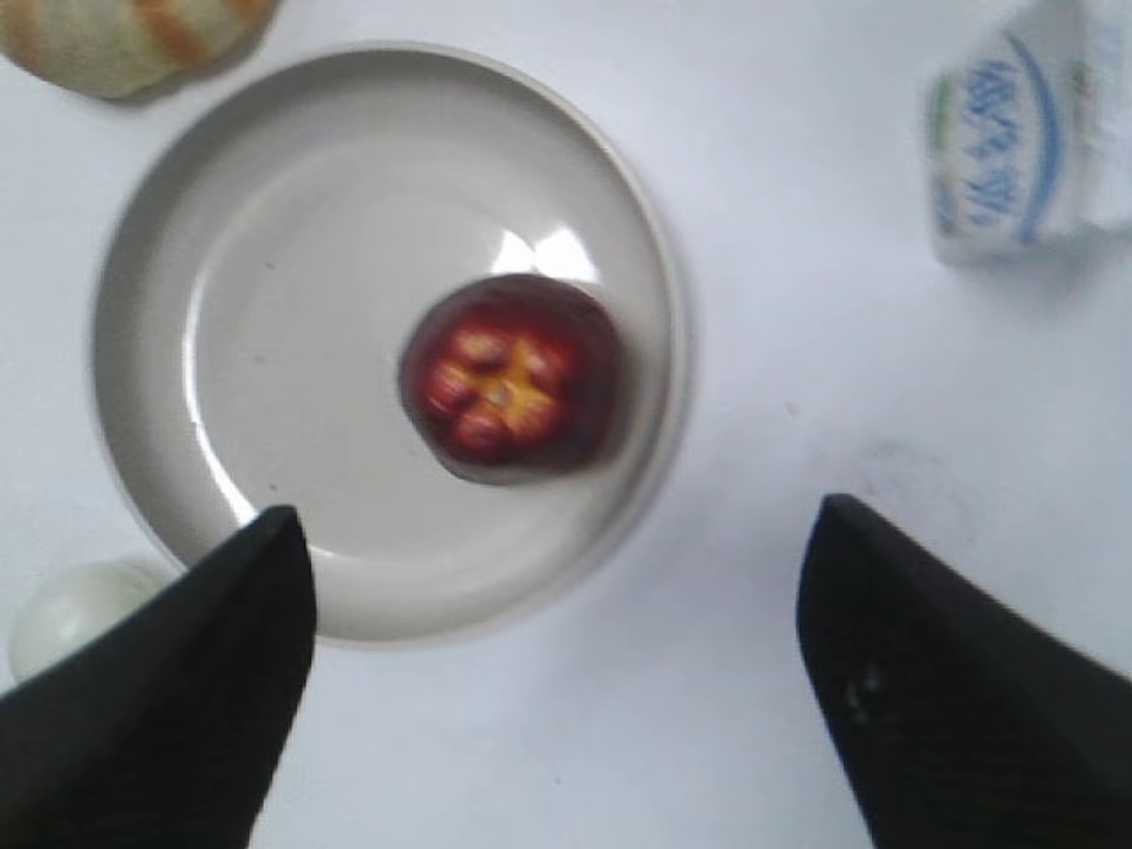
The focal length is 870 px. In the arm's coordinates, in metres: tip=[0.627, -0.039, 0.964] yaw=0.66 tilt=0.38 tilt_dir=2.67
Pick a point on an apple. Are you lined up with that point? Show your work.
Apple: at (508, 375)
Spot straight below the gripper: (636, 428)
Offset right in the image ≈ -0.036 m
Offset up in the image ≈ 0.019 m
Image right, in the arm's axes = (cos(yaw), sin(yaw)) = (cos(0.66), sin(0.66)) = (0.790, 0.613)
Image up, in the arm's axes = (-sin(yaw), cos(yaw)) = (-0.613, 0.790)
Move = offset right × image right + offset up × image up = -0.036 × (0.790, 0.613) + 0.019 × (-0.613, 0.790) = (-0.040, -0.007) m
Target = tip + move = (0.627, -0.039) + (-0.040, -0.007) = (0.587, -0.046) m
Distance to move = √((-0.040)² + (-0.007)²) = 0.041 m
Lined up (within 0.02 m)? 0.041 ≥ 0.02, so no
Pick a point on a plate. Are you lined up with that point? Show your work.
Plate: at (230, 354)
Spot straight below the gripper: (636, 428)
Offset right in the image ≈ -0.149 m
Offset up in the image ≈ 0.023 m
Image right, in the arm's axes = (cos(yaw), sin(yaw)) = (cos(0.66), sin(0.66)) = (0.790, 0.613)
Image up, in the arm's axes = (-sin(yaw), cos(yaw)) = (-0.613, 0.790)
Move = offset right × image right + offset up × image up = -0.149 × (0.790, 0.613) + 0.023 × (-0.613, 0.790) = (-0.132, -0.073) m
Target = tip + move = (0.627, -0.039) + (-0.132, -0.073) = (0.495, -0.112) m
Distance to move = √((-0.132)² + (-0.073)²) = 0.151 m
Lined up (within 0.02 m)? 0.151 ≥ 0.02, so no
